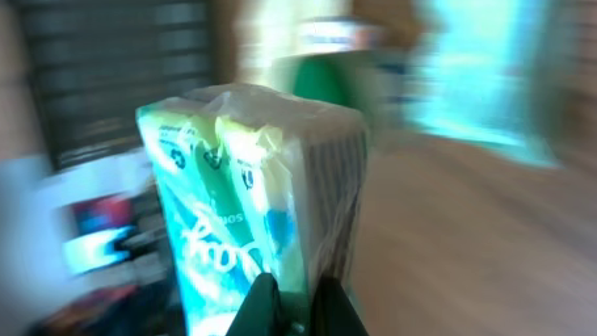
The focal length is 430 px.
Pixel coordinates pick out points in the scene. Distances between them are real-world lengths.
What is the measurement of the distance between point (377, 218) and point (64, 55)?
452 millimetres

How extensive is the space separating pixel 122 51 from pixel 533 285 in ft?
1.801

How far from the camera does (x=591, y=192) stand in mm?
183

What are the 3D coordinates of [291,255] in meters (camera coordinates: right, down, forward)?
(-0.001, 0.017, 0.083)

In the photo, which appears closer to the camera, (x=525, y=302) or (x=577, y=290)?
(x=577, y=290)

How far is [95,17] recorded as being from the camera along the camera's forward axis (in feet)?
1.762

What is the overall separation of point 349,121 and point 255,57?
0.356 m

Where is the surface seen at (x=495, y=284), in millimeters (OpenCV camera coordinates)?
(113, 67, 245)

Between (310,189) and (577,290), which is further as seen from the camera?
(577,290)

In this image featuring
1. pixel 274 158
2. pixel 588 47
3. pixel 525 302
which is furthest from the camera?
pixel 525 302

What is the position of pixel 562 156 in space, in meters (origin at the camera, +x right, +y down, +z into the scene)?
(0.121, -0.005, 0.191)

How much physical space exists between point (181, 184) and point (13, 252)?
2346mm

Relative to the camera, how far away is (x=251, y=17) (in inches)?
15.78

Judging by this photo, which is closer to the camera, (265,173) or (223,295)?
(265,173)

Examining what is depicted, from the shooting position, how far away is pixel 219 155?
0.293 ft

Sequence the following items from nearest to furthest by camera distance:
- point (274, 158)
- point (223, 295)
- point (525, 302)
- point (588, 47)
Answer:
1. point (274, 158)
2. point (223, 295)
3. point (588, 47)
4. point (525, 302)

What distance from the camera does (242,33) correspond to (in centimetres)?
53.0

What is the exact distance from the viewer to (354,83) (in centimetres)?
22.5

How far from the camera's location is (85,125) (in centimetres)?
59.5

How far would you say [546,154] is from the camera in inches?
7.78

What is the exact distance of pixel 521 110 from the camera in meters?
0.180

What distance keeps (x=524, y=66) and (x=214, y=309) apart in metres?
0.156

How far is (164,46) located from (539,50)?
52.9 cm
